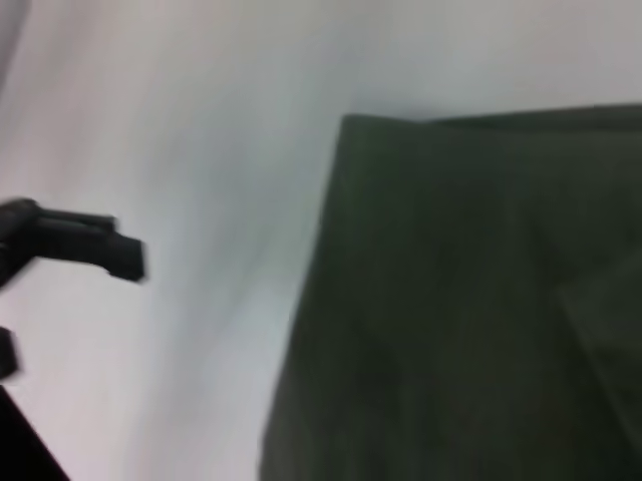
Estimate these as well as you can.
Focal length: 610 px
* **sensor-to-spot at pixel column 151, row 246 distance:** 17.5 inches.
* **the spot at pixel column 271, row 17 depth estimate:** 16.1 inches.
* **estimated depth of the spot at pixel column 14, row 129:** 26.1 inches.
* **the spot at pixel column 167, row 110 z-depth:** 18.5 inches.
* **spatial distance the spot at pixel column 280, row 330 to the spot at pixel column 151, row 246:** 5.8 inches.
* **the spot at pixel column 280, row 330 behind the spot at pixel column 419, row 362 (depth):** 4.0 inches.
